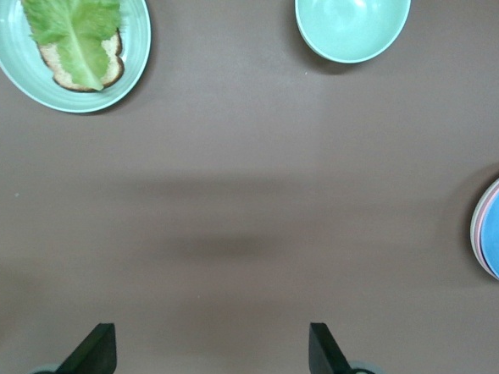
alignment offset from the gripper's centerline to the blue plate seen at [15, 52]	left 26.6 centimeters / up 23.5 centimeters
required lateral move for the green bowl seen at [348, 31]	right
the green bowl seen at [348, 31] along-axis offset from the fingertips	27.6 centimeters
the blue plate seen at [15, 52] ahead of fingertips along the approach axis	26.9 centimeters
